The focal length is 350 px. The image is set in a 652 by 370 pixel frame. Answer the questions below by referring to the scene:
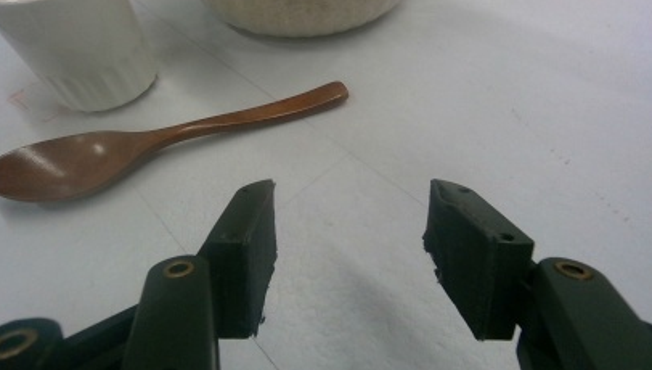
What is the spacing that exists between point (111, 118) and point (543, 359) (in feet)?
0.758

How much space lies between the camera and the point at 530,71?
0.220 m

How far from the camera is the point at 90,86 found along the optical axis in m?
0.189

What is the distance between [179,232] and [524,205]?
160 mm

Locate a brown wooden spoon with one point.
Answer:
[132,143]

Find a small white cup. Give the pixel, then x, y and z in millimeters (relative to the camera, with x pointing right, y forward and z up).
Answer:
(77, 47), at (-124, 172, 69)

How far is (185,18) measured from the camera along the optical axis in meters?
0.275

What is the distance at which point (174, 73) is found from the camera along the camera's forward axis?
0.756 ft

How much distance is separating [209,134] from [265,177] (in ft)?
0.144

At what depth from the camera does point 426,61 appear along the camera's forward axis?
229 mm

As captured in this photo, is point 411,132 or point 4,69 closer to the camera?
point 411,132

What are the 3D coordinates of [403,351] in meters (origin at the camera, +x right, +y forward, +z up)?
(0.029, 0.127, -0.061)

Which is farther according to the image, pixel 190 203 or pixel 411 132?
pixel 411 132

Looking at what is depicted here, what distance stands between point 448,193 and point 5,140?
24.4 cm

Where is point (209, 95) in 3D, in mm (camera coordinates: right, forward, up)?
(-72, 215, 55)

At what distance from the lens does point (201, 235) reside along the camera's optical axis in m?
0.157

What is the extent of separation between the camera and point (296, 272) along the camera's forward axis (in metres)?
0.146

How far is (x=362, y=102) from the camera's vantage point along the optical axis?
207 millimetres

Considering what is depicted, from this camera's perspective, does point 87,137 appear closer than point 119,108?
Yes
